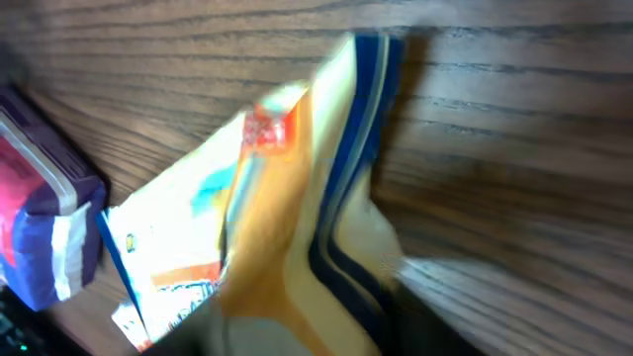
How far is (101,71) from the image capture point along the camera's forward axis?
17.5 centimetres

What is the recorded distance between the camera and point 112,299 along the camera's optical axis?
0.305 metres

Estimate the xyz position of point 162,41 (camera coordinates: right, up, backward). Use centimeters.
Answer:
(-6.8, 6.1, -14.3)

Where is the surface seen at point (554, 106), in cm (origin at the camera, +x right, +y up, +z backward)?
(6.3, 1.8, -8.3)

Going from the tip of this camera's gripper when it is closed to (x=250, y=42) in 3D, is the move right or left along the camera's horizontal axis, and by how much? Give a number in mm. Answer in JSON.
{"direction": "left", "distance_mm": 24}

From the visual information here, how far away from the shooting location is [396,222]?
11.9cm

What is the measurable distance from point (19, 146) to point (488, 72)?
10.01 inches

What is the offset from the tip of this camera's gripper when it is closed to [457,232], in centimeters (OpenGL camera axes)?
(4.9, 1.6, -1.4)

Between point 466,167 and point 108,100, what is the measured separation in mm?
189

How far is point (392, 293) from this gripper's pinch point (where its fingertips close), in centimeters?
2.3

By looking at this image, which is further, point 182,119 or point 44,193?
point 44,193

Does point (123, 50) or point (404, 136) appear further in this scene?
point (123, 50)

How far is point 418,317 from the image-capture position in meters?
0.068

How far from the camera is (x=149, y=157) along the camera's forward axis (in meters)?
0.183

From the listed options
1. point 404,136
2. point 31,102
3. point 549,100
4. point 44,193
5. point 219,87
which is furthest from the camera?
point 31,102

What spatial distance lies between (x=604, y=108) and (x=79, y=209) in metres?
0.258

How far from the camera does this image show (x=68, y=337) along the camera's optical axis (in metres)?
0.448

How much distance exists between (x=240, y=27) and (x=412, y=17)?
0.064 m

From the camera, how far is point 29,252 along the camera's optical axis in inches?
7.80

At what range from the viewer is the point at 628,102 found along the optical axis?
0.248 feet

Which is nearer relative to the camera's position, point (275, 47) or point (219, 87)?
point (275, 47)

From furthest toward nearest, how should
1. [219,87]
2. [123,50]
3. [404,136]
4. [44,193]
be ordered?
[44,193], [123,50], [219,87], [404,136]

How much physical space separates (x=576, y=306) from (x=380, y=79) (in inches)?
3.65

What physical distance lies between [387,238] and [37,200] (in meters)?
0.199

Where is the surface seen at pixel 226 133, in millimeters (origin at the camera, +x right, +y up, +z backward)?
(-40, 19, -146)

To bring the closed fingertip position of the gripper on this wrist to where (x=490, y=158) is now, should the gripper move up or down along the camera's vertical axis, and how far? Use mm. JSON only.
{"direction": "up", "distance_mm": 40}

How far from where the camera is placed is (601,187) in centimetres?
8.4
